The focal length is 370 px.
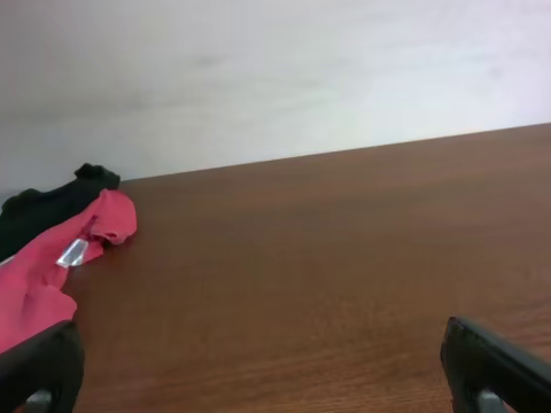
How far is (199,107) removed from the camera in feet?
1.88

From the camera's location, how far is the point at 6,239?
40.6 centimetres

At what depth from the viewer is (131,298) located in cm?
35.9

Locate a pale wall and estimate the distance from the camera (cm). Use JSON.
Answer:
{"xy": [264, 69], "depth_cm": 55.6}

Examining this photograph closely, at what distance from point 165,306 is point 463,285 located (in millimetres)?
270

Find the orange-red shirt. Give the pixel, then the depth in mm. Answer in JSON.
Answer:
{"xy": [1, 303], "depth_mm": 290}

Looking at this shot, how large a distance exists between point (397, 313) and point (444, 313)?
0.123 feet

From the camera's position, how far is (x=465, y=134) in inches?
24.71

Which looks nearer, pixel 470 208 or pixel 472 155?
pixel 470 208

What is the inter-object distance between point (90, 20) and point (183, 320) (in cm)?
43.3

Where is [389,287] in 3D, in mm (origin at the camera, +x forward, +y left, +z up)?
(341, -103, -73)

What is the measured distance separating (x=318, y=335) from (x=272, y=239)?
0.14 metres

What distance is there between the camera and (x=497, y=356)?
2.94 inches

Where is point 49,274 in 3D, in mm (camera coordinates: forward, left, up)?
(375, 233, -70)

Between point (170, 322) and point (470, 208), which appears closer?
point (170, 322)

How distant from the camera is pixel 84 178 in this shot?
53.7 cm

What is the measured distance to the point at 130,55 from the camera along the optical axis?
528 mm

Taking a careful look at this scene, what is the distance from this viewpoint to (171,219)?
1.592ft

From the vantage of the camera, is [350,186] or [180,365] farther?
[350,186]
